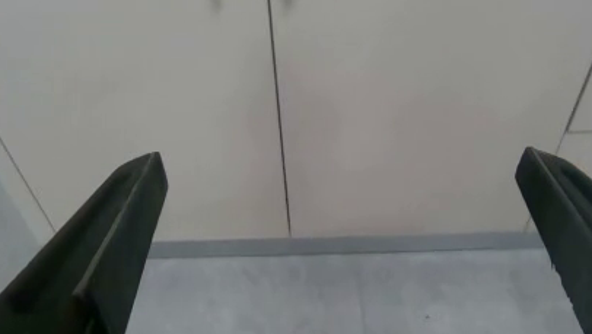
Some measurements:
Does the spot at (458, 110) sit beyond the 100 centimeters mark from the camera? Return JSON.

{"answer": false}

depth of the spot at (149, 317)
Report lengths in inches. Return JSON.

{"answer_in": 31.2}

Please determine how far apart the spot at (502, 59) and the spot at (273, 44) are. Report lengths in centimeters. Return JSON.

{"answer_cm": 28.0}

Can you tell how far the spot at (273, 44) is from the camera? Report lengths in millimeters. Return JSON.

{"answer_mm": 569}

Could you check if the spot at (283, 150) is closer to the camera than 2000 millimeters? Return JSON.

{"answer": true}

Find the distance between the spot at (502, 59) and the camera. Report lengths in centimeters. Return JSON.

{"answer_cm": 58.4}

